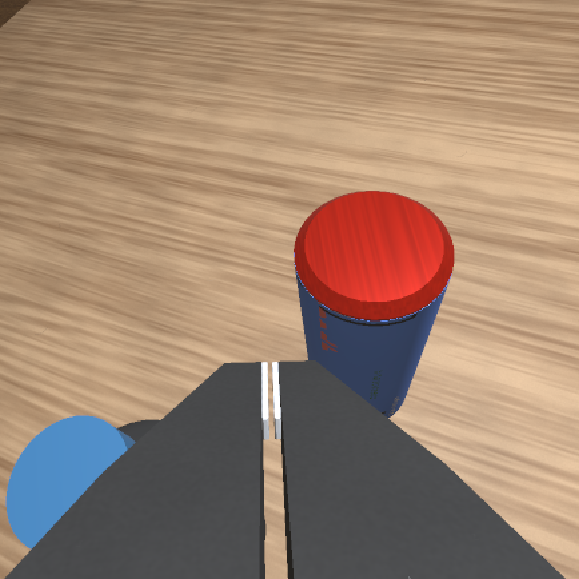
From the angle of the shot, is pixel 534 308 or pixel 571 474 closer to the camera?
pixel 571 474

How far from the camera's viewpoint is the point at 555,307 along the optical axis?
286 millimetres

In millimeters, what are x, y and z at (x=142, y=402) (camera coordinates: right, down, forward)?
(-89, 67, 276)

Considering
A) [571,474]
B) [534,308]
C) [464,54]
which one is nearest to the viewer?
[571,474]

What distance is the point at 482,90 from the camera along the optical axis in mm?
387

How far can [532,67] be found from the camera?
1.295 feet

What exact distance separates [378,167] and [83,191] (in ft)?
0.777

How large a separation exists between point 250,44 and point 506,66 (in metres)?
0.233

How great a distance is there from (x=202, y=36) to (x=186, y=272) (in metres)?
0.291

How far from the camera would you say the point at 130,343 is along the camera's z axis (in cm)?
29.7

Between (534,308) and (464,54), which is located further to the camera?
(464,54)

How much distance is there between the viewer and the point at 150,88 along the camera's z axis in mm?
433

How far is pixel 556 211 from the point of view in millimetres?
320

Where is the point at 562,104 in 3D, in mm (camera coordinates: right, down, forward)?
(207, -142, 370)

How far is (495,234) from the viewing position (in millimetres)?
315

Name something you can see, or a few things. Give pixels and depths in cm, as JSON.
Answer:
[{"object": "can", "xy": [371, 290], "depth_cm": 14.9}]

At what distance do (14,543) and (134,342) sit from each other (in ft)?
0.404

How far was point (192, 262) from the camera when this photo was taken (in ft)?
1.067
